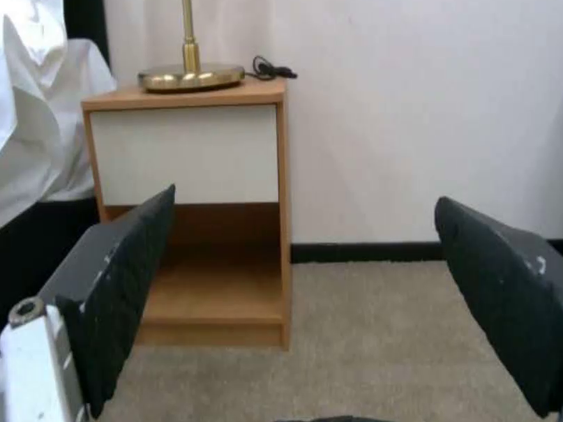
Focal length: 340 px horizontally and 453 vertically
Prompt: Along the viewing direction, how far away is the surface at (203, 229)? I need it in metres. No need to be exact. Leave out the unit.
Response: 1.04

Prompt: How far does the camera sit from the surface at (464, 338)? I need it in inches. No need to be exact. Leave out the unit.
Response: 31

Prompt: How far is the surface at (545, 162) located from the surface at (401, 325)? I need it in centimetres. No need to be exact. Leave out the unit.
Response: 57

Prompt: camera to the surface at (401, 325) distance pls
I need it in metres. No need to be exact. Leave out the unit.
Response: 0.84

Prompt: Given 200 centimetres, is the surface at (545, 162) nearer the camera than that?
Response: yes

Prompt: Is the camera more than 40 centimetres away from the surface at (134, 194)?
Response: yes

